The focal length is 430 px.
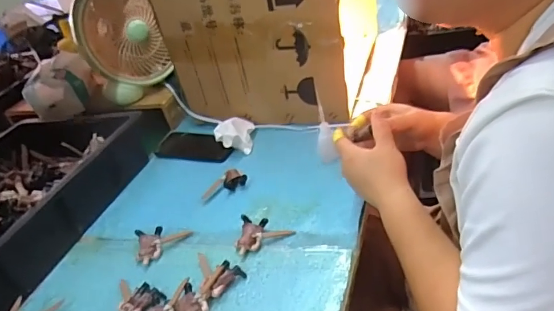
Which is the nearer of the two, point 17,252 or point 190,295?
point 190,295

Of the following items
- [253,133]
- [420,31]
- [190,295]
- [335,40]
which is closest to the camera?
[190,295]

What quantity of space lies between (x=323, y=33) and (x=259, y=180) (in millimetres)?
251

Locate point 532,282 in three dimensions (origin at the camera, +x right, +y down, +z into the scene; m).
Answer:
(0.200, 0.099, 0.318)

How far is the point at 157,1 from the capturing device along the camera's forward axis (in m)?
0.752

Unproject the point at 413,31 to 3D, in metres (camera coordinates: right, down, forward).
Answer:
(0.467, -0.418, 1.480)

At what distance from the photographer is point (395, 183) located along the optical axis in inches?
19.62

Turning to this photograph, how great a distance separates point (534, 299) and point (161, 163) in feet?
2.099

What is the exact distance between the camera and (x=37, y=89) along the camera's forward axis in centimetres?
91.4

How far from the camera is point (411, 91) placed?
3.677 ft

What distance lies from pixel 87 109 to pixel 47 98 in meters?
0.075

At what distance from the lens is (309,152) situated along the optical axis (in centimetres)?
73.2

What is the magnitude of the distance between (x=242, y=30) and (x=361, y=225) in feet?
1.234

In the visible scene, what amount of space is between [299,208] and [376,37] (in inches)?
23.66

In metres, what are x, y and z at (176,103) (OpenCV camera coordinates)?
(-0.204, -0.104, 0.911)

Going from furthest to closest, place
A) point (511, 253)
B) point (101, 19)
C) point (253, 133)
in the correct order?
point (101, 19) > point (253, 133) > point (511, 253)

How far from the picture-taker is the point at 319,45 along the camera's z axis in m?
0.701

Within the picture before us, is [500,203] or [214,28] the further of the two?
[214,28]

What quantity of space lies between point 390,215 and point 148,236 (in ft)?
1.143

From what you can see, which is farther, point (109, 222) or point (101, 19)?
point (101, 19)

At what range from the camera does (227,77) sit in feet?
2.600

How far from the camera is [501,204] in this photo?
325 millimetres

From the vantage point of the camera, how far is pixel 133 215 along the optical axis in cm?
70.6
